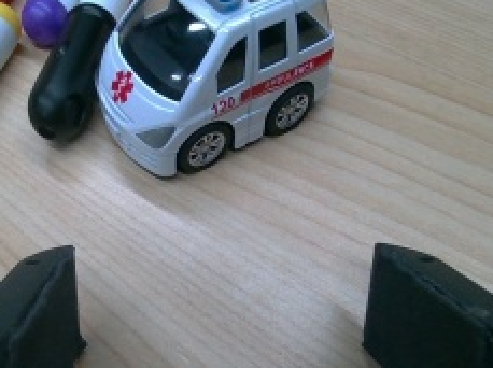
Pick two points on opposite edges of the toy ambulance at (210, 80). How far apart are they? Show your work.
Physical size: about 6.4 cm
Endpoints: (95, 80), (328, 80)
Apparent size = 328 - 95 = 233 px
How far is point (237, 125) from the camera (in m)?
0.12
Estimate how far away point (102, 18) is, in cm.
14.2
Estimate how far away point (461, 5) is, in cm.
17.0
